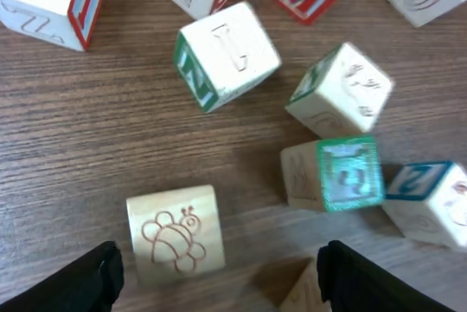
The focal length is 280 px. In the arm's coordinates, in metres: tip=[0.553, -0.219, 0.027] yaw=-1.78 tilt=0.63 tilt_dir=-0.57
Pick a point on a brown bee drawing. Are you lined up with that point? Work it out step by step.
Brown bee drawing: at (174, 236)
Where the gripper would land if it went straight down: (217, 251)
Offset right in the image ≈ -0.016 m
Offset up in the image ≈ 0.006 m
Image right, in the arm's axes = (cos(yaw), sin(yaw)) = (cos(-1.78), sin(-1.78)) = (-0.208, -0.978)
Image up, in the arm's axes = (-sin(yaw), cos(yaw)) = (0.978, -0.208)
Move = offset right * image right + offset up * image up = -0.016 * (-0.208, -0.978) + 0.006 * (0.978, -0.208) = (0.009, 0.014) m
Target = tip + move = (0.553, -0.219) + (0.009, 0.014) = (0.562, -0.205) m
Length of the move = sqrt(0.009^2 + 0.014^2) = 0.017 m
Lined up (within 0.02 m)? 0.017 < 0.02, so yes
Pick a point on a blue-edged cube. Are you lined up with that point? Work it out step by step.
Blue-edged cube: at (431, 195)
Where the gripper would land if it went straight down: (217, 251)
Offset right in the image ≈ 0.102 m
Offset up in the image ≈ 0.021 m
Image right, in the arm's axes = (cos(yaw), sin(yaw)) = (cos(-1.78), sin(-1.78)) = (-0.208, -0.978)
Image up, in the arm's axes = (-sin(yaw), cos(yaw)) = (0.978, -0.208)
Move = offset right * image right + offset up * image up = 0.102 * (-0.208, -0.978) + 0.021 * (0.978, -0.208) = (-0.001, -0.104) m
Target = tip + move = (0.553, -0.219) + (-0.001, -0.104) = (0.552, -0.323) m
Length of the move = sqrt((-0.001)^2 + (-0.104)^2) = 0.104 m
Lined up (within 0.02 m)? 0.104 >= 0.02, so no
